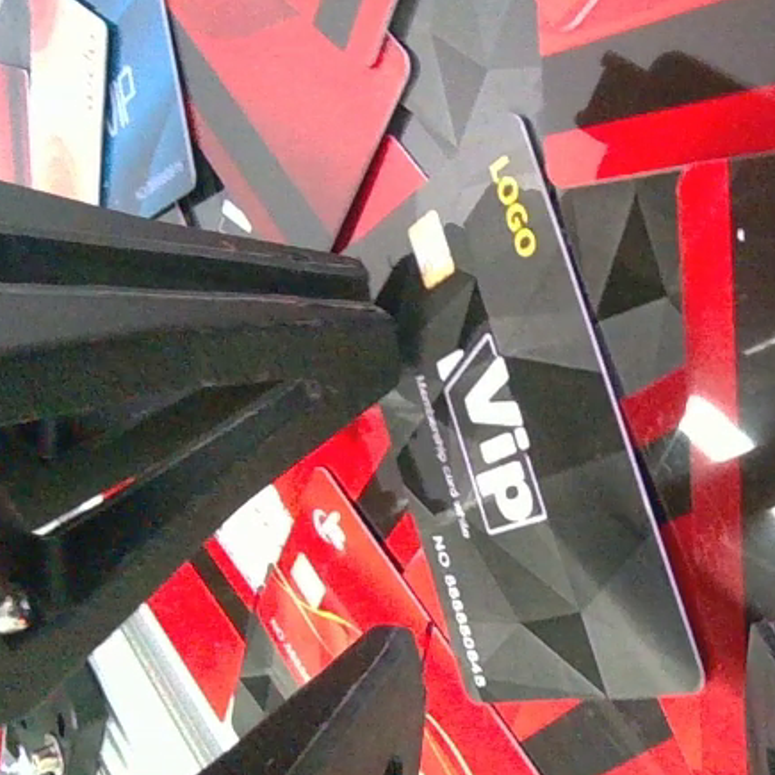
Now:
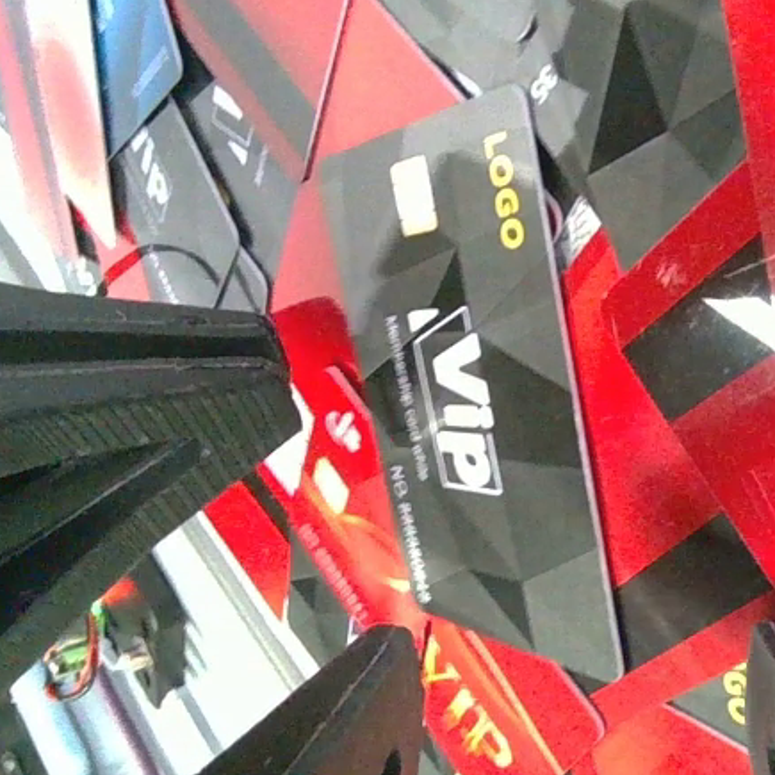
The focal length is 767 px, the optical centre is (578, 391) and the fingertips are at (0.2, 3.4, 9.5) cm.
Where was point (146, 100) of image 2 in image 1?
[150, 204]
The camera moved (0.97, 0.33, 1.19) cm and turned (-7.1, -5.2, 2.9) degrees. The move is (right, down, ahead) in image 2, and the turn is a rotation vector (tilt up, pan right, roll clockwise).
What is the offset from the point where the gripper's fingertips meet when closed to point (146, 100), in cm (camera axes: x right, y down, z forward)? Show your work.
In image 1: (150, 204)
Lens distortion: small
Corrected for the turn = (150, 204) rotated by (7.1, 5.2, -2.9) degrees = (213, 131)
Shift in x = 213 - 146 = 67 px
Pixels from centre = 213 - 578 = -365 px
Depth = (focal length * move right - pixels from centre * move ahead) / shift = (767 * 0.97 - (-365) * 1.19) / 67 = (743.99 - (-434.35)) / 67 = 1178.34 / 67 = 17.6 cm
Right of the camera ~ -10.0 cm
Down from the camera ~ -6.8 cm
From the fingertips = (right, down, depth) - fingertips = (-10.0, -6.8, 17.6) - (0.2, 3.4, 9.5) = (-10.2, -10.2, 8.1) cm
Between the fingers? no
